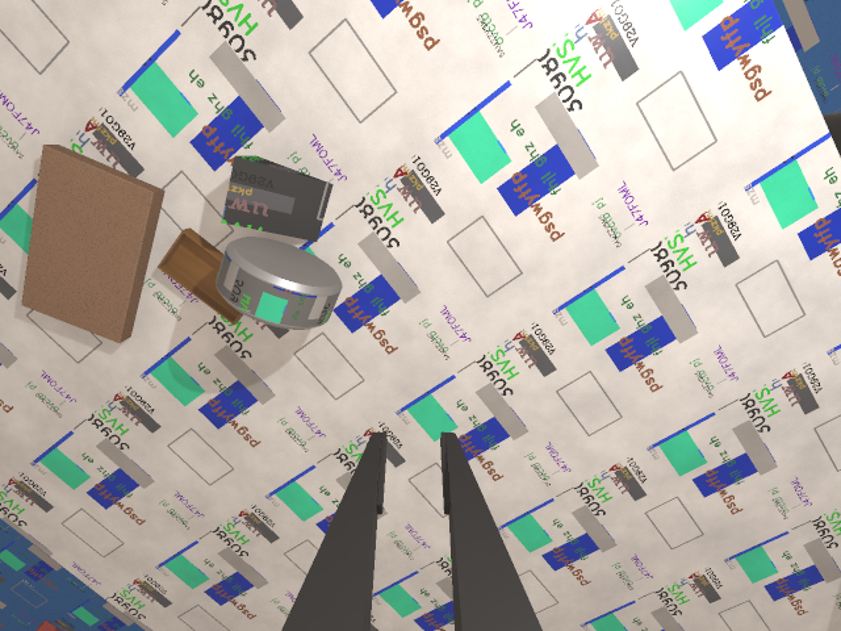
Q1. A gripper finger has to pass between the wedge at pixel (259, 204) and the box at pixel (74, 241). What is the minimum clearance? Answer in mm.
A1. 62

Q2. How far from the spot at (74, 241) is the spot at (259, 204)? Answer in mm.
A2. 159

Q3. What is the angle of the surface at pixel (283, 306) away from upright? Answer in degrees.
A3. 69

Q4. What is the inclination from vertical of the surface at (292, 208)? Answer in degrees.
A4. 58

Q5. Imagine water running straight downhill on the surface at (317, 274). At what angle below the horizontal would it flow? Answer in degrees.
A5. 90

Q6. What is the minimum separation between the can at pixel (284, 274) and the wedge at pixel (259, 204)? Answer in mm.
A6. 6

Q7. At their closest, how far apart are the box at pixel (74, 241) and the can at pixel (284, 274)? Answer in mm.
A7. 77

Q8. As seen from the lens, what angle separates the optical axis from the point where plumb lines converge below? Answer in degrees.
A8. 20

